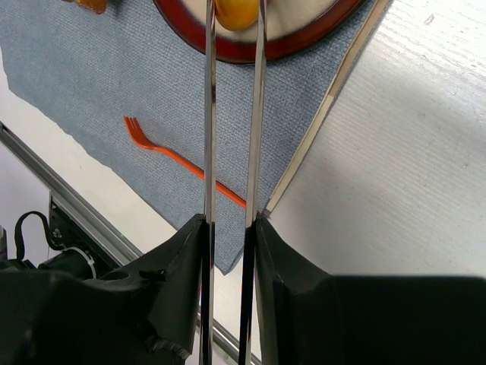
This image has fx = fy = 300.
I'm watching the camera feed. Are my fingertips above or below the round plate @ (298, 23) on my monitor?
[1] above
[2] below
2
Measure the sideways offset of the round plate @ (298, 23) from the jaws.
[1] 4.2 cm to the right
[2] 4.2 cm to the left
1
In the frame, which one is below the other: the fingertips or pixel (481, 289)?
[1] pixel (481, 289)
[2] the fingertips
1
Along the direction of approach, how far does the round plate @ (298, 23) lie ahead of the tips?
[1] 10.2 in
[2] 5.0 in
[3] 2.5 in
2
